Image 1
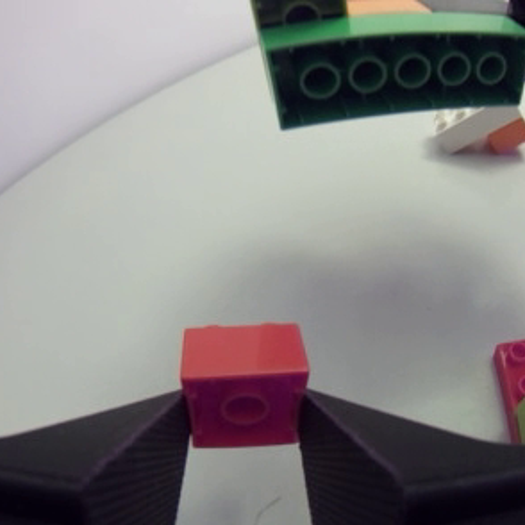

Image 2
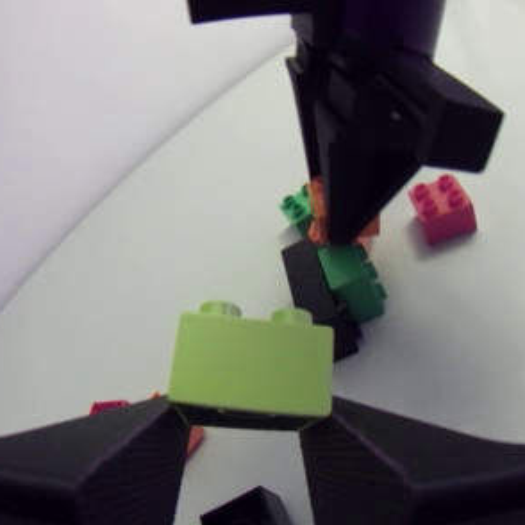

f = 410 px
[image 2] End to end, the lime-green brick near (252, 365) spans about 3 centimetres.
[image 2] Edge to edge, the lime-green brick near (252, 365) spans 2 centimetres.
